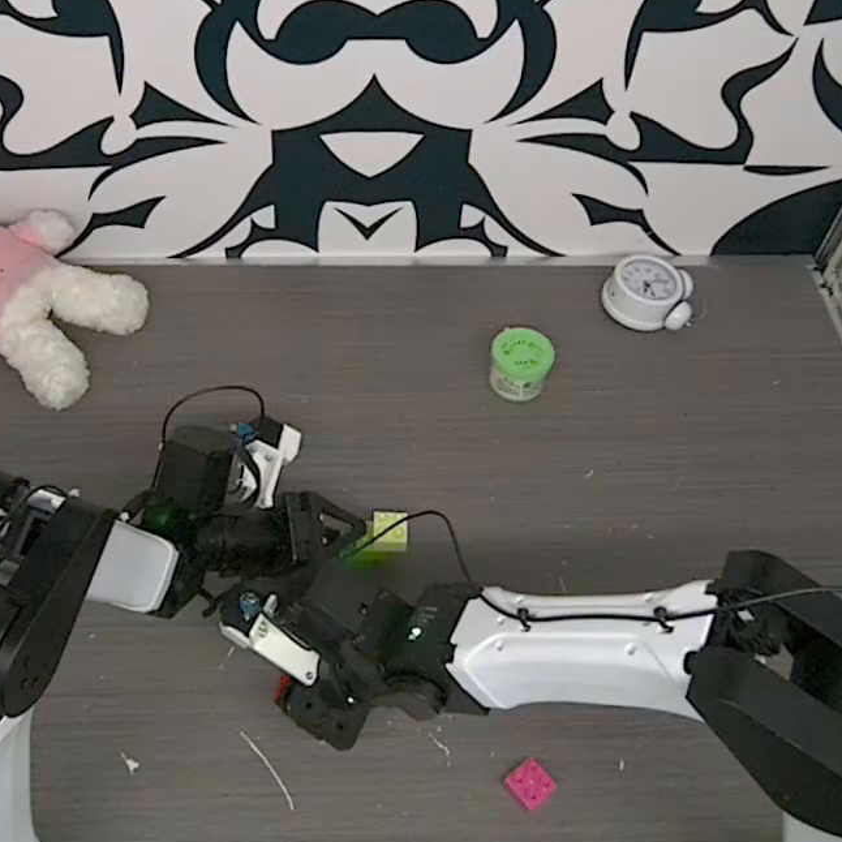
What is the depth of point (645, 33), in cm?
104.4
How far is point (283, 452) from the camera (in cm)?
93.5
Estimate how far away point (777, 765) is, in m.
0.479
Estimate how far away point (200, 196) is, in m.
1.201
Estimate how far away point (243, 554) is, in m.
0.869
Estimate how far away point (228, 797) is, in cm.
84.0
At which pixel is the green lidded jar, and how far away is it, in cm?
(522, 356), 108.0 cm
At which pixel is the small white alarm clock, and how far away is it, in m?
(649, 292), 1.156 m
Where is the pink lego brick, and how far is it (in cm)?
(529, 785), 82.1 cm
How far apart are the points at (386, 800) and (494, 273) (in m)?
0.664
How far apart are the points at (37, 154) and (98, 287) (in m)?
0.176
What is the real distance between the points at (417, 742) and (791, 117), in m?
0.804
